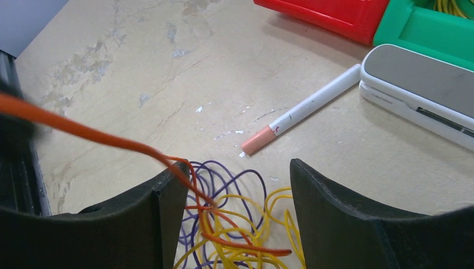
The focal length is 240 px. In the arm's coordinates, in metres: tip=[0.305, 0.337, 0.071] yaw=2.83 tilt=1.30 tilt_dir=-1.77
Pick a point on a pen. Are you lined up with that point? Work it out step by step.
Pen: at (342, 82)
Spot straight below the gripper: (268, 181)
Error right in the picture ≈ 0.070 m
Error up in the picture ≈ 0.071 m
Picture right, in the arm's axes = (cos(yaw), sin(yaw)) = (cos(2.83), sin(2.83)) = (-0.952, 0.307)
Picture up, in the arm's axes = (-sin(yaw), cos(yaw)) = (-0.307, -0.952)
Move = error right × picture right + error up × picture up = 0.070 × (-0.952, 0.307) + 0.071 × (-0.307, -0.952) = (-0.088, -0.046) m
Target = tip + move = (0.305, 0.337) + (-0.088, -0.046) = (0.217, 0.291) m
Distance to move = √((-0.088)² + (-0.046)²) = 0.099 m
Lined up (within 0.02 m)? 0.099 ≥ 0.02, so no
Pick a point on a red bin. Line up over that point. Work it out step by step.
Red bin: at (349, 17)
Spot straight below the gripper: (268, 181)
Error right in the picture ≈ 0.081 m
Error up in the picture ≈ 0.107 m
Picture right, in the arm's axes = (cos(yaw), sin(yaw)) = (cos(2.83), sin(2.83)) = (-0.952, 0.307)
Picture up, in the arm's axes = (-sin(yaw), cos(yaw)) = (-0.307, -0.952)
Move = error right × picture right + error up × picture up = 0.081 × (-0.952, 0.307) + 0.107 × (-0.307, -0.952) = (-0.110, -0.077) m
Target = tip + move = (0.305, 0.337) + (-0.110, -0.077) = (0.195, 0.260) m
Distance to move = √((-0.110)² + (-0.077)²) = 0.134 m
Lined up already (within 0.02 m)? 0.134 ≥ 0.02, so no
